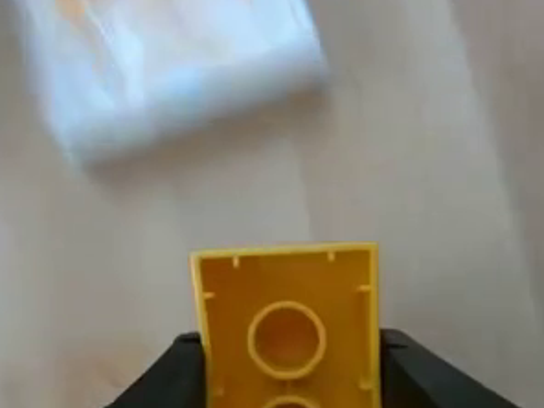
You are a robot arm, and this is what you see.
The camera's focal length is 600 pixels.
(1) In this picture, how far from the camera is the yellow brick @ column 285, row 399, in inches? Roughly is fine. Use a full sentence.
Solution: The yellow brick @ column 285, row 399 sits 4 inches from the camera.
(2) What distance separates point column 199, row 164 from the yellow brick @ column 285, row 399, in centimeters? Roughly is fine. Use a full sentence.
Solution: A string stretched from point column 199, row 164 to the yellow brick @ column 285, row 399 would measure 7 centimeters.
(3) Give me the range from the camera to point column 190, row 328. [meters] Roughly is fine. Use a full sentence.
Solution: The distance between the lens and point column 190, row 328 is 0.14 meters.
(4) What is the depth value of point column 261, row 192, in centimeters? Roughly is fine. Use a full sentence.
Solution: From the lens, point column 261, row 192 is about 15 centimeters away.
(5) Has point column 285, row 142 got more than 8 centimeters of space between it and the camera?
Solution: yes
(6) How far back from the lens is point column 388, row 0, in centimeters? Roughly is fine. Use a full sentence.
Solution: Point column 388, row 0 lies at roughly 16 centimeters from the camera.
